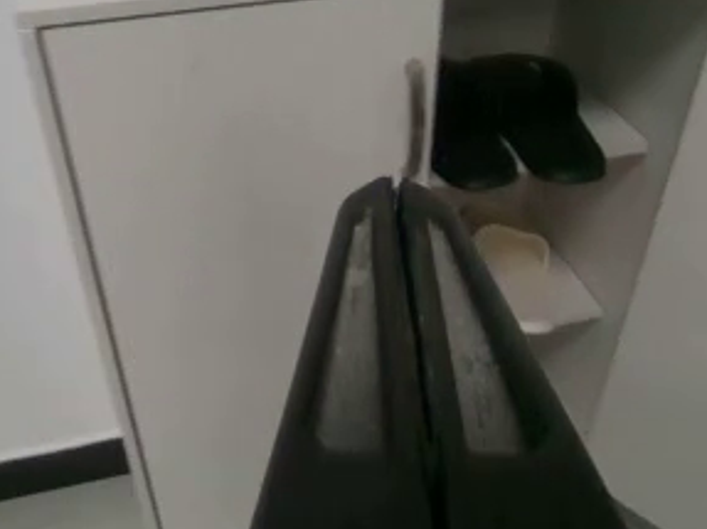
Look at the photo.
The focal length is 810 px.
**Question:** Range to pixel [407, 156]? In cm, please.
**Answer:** 51.8

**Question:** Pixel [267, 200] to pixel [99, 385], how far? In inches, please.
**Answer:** 19.6

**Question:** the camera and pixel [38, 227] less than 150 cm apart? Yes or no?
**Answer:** yes

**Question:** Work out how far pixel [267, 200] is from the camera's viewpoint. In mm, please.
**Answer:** 504

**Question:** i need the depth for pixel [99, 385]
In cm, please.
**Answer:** 90.6

